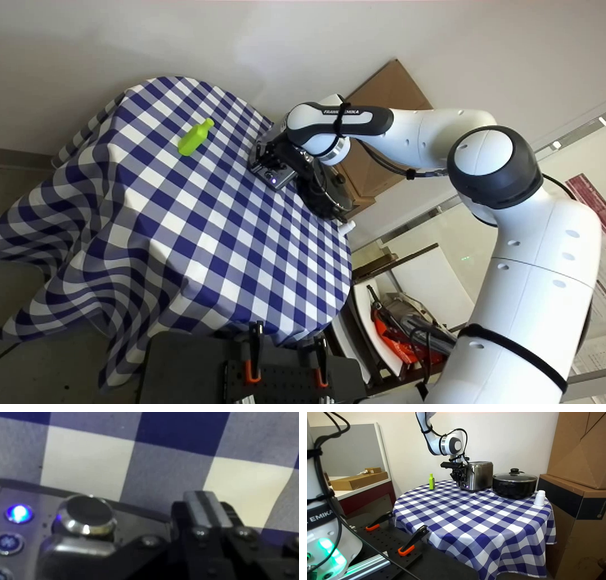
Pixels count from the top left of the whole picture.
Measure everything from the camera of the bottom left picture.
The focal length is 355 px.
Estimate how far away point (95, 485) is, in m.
0.20
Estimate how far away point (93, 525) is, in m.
0.13
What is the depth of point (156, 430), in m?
0.19
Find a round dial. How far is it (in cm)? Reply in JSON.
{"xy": [90, 514], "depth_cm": 13.4}
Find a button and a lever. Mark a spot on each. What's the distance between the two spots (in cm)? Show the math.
Button: at (18, 514), depth ≈ 14.3 cm
Lever: at (69, 553), depth ≈ 12.1 cm
Gap across the image ≈ 2.7 cm
Depth gap = 14.3 − 12.1 = 2.2 cm
Distance = √(gap across the image² + depth gap²) = √(2.7² + 2.2²) = 3.5 cm
